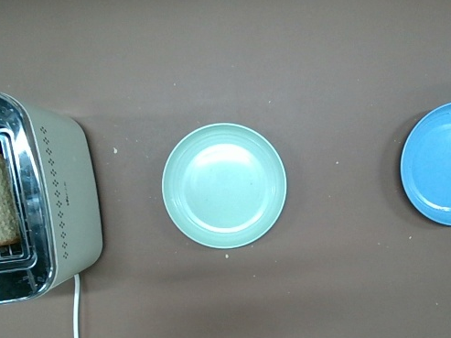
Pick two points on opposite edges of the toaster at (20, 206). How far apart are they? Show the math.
Actual size: about 23.3 cm
Endpoints: (20, 103), (20, 299)
Apparent size = 299 - 103 = 196 px
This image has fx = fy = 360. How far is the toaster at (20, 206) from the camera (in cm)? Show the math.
Depth = focal length * actual size / apparent size = 360 * 23.3 / 196 = 42.8 cm
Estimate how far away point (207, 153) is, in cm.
57.5
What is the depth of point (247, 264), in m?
0.605
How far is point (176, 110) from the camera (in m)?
0.575
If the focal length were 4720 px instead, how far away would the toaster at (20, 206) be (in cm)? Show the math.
Depth = focal length * actual size / apparent size = 4720 * 23.3 / 196 = 561.1 cm
